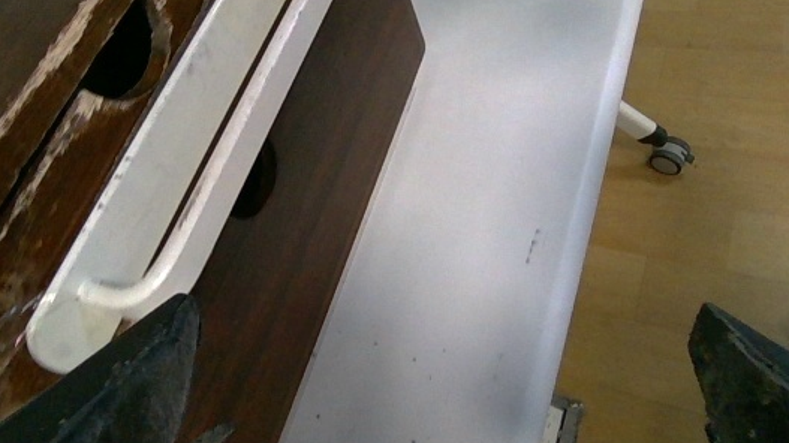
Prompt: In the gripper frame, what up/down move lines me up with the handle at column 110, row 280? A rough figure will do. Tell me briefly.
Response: The gripper should go 4 centimeters down.

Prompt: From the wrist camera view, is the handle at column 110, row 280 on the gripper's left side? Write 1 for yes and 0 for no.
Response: 1

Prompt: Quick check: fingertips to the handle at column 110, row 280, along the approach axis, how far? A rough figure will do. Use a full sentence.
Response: Along the tool axis, the handle at column 110, row 280 sits beyond the tool tip by 7 centimeters.

